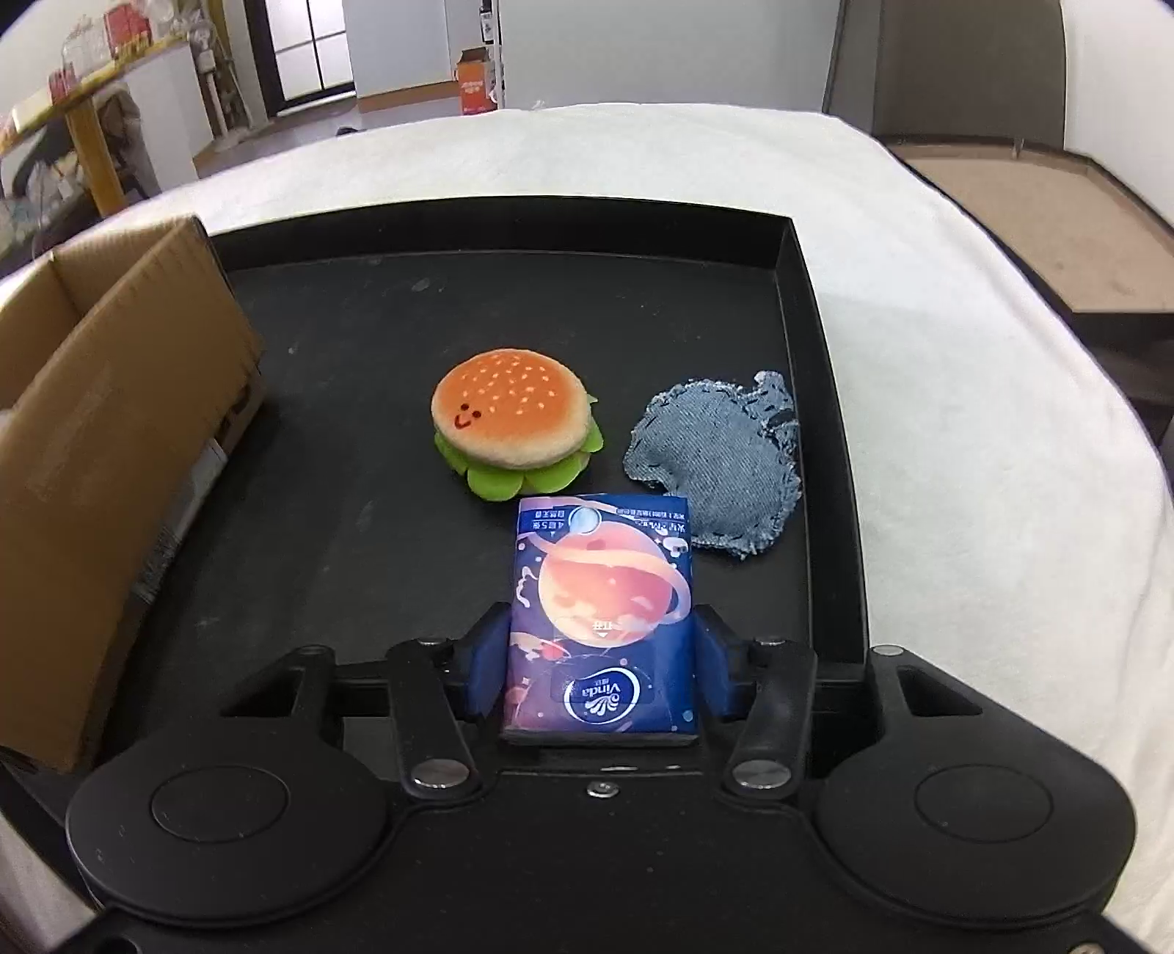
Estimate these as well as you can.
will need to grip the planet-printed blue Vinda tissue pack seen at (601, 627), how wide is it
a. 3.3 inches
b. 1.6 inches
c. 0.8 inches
b. 1.6 inches
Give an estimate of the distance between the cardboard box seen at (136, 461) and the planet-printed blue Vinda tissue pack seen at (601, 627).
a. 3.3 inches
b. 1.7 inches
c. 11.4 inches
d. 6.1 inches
d. 6.1 inches
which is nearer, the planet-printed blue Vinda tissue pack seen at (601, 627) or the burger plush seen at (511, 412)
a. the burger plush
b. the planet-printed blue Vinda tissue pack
b. the planet-printed blue Vinda tissue pack
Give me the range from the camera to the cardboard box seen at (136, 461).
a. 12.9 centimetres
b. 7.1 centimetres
a. 12.9 centimetres
